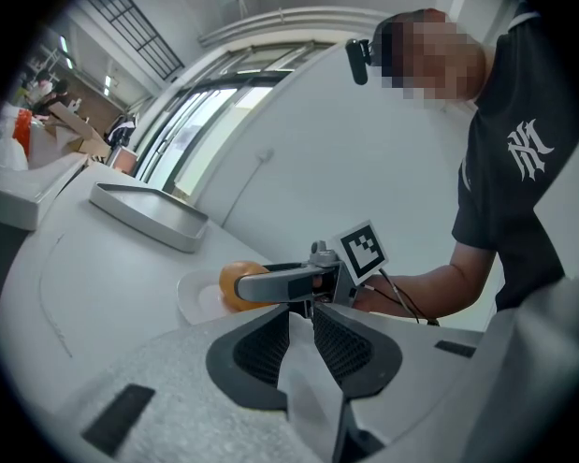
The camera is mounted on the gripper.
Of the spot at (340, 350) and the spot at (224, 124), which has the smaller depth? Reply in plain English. The spot at (340, 350) is nearer the lens.
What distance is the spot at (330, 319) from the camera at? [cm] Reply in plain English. The depth is 8.0 cm.
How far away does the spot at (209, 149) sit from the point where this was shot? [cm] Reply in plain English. Roughly 140.0 cm.
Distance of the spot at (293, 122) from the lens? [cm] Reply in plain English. 81.5 cm, roughly.
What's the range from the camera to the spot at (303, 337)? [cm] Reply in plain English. 19.7 cm, roughly.
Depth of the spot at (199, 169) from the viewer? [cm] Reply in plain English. It's roughly 137.3 cm from the lens.
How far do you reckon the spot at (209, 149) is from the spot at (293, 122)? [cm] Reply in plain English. I get 114.0 cm.
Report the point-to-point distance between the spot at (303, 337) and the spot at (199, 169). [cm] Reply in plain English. Around 178.9 cm, point to point.
